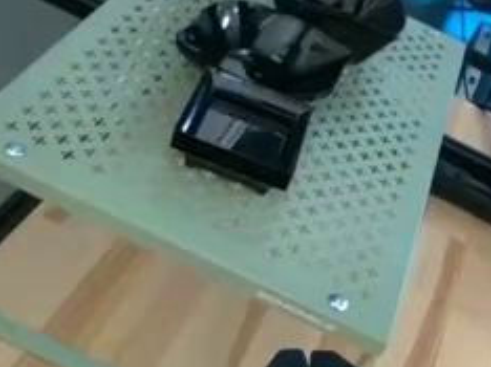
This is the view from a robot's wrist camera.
> Tell me the distance from the camera to the small black square plate. (Unit: inches) Return JSON.
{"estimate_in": 13.9}
> Not the length, the width: how wide is the small black square plate? (Unit: inches) Return JSON.
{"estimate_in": 2.4}
